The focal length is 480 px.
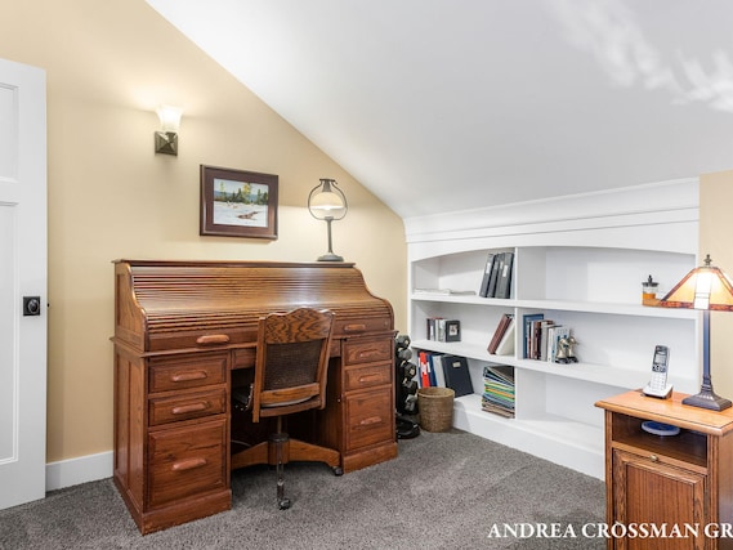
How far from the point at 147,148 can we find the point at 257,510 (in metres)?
2.05

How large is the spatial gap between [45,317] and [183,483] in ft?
3.55

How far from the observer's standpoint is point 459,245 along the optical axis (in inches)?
137

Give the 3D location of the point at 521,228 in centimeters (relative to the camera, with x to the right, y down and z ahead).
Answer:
(98, -30, 303)

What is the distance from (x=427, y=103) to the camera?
2.56 meters

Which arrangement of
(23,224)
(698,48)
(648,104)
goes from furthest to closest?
(23,224) > (648,104) > (698,48)

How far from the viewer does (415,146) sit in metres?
2.95

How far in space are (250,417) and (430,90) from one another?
2.14 m

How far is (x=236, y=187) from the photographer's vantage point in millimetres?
3066

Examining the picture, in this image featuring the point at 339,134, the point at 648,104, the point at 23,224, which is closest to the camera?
the point at 648,104

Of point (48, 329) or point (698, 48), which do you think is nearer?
point (698, 48)

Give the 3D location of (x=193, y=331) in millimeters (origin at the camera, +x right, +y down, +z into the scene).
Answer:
(-785, 258, 2217)

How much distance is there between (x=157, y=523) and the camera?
2.11m

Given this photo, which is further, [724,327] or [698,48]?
[724,327]

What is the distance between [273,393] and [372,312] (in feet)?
2.60

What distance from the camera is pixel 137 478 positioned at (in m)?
2.19

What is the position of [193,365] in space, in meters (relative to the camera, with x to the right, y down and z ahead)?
(-0.79, 0.41, 2.22)

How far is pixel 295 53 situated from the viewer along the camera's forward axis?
2674mm

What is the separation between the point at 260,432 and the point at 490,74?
2388mm

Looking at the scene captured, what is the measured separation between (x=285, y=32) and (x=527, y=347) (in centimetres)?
231

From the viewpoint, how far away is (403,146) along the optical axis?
3.00 m

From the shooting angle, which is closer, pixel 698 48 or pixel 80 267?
pixel 698 48

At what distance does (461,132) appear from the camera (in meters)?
2.64
